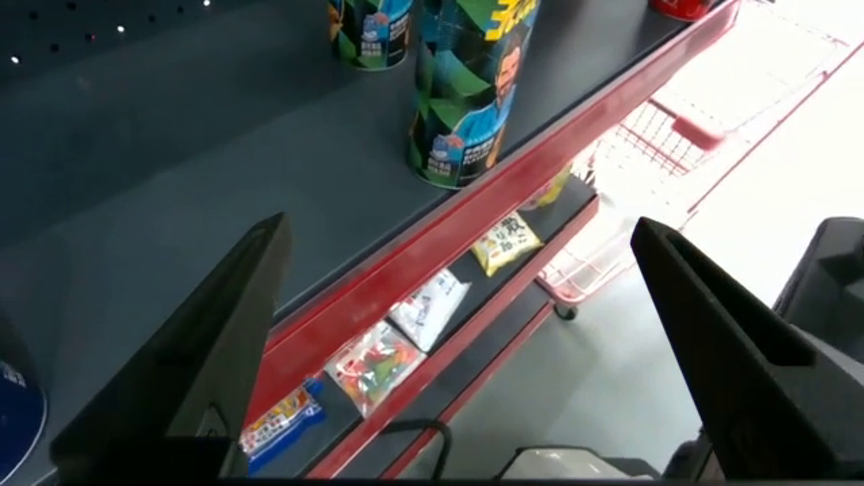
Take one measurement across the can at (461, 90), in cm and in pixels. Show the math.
True span ~ 6.0 cm
Edges: (418, 86), (512, 96)
Apparent span = sqrt((512 - 418)**2 + (96 - 86)**2) = 95 px
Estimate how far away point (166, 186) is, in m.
0.298
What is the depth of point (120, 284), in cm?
25.5
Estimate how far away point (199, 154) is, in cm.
31.7
